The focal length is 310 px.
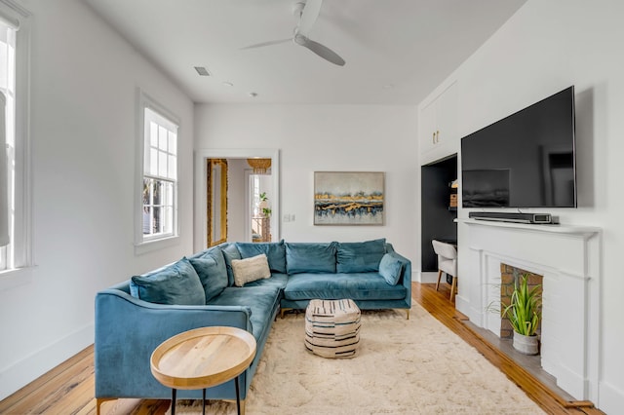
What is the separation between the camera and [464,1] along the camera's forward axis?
2.50 meters

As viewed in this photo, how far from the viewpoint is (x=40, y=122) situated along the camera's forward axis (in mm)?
2205

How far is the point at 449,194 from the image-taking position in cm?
498

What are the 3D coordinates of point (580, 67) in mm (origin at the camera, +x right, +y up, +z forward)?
(1792, 933, 2045)

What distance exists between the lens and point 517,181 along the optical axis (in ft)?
8.28

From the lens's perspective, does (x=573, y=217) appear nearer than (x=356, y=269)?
Yes

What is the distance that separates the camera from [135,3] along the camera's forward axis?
101 inches

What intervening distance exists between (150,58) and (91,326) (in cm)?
291

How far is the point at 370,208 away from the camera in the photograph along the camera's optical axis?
5047 millimetres

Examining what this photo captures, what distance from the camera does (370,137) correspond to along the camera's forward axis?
511cm

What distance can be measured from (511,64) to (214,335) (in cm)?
323

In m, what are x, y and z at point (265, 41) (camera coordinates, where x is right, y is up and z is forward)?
(-0.48, 1.71, 3.15)

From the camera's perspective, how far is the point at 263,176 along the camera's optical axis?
9.03 metres

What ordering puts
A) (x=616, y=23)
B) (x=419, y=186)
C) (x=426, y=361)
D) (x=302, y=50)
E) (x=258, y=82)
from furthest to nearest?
(x=419, y=186), (x=258, y=82), (x=302, y=50), (x=426, y=361), (x=616, y=23)

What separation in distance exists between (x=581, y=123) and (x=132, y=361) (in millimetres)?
3161

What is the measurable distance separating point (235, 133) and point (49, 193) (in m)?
3.08

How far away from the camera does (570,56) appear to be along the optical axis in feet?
6.96

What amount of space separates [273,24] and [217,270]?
92.7 inches

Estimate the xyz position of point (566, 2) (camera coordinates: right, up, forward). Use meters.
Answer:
(1.79, 1.44, 2.15)

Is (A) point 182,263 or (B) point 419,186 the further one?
(B) point 419,186

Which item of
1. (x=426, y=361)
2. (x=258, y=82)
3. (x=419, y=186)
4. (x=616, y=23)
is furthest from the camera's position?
(x=419, y=186)

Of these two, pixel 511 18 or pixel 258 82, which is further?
pixel 258 82

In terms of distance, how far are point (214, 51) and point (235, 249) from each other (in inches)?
87.7
